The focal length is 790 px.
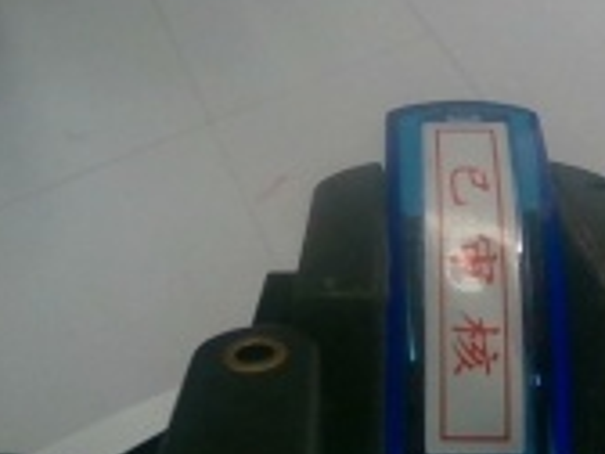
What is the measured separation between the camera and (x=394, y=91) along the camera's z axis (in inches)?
11.30

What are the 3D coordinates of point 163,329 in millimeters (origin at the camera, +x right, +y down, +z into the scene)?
(-42, 31, 250)

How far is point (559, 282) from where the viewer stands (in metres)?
0.082

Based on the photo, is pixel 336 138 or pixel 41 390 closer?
pixel 41 390

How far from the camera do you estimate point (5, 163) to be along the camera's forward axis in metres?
0.301

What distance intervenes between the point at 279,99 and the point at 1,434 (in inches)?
5.65

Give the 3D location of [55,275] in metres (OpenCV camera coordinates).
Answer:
(-0.080, 0.016, 0.269)

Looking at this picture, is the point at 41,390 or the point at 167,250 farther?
the point at 167,250

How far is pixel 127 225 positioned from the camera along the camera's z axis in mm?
275

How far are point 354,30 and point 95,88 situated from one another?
0.342 ft

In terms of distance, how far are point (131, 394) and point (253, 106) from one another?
4.49 inches

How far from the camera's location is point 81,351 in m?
0.251

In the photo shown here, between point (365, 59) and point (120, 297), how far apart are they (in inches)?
4.94

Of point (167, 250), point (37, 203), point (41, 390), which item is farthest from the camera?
point (37, 203)

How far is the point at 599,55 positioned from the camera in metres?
0.278

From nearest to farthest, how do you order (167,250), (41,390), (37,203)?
1. (41,390)
2. (167,250)
3. (37,203)

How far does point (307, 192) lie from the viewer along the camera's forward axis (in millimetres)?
268

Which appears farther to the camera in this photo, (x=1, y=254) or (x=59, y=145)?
(x=59, y=145)

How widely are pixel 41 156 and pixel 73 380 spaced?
0.094m

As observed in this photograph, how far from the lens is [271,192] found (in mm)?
271

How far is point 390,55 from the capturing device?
0.975ft

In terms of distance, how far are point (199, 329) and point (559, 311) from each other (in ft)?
0.583

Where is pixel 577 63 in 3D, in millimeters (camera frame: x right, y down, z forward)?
(102, -61, 278)
